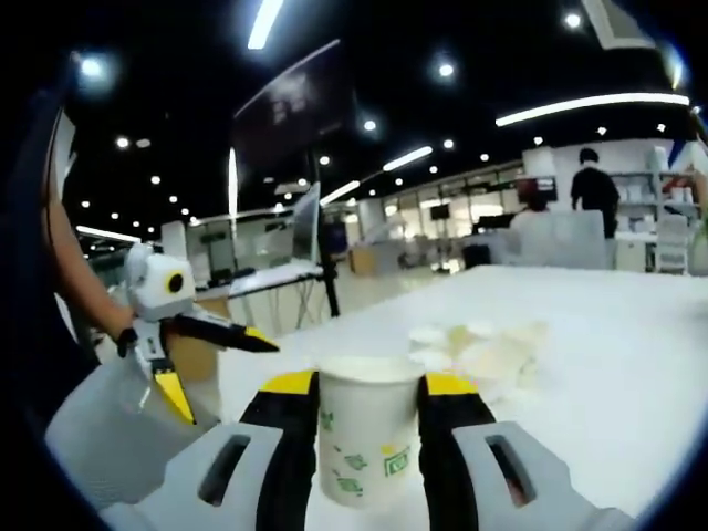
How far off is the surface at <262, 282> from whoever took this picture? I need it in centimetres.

Somewhere near 60.2 cm.

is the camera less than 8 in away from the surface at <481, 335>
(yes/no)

no

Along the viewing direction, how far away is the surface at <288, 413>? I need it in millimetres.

Estimated at 68 mm.

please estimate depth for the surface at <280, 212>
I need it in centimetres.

Looks like 567.1 cm.

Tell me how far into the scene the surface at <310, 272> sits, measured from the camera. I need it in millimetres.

I'd say 610 mm.

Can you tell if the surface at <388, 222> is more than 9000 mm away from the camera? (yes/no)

no

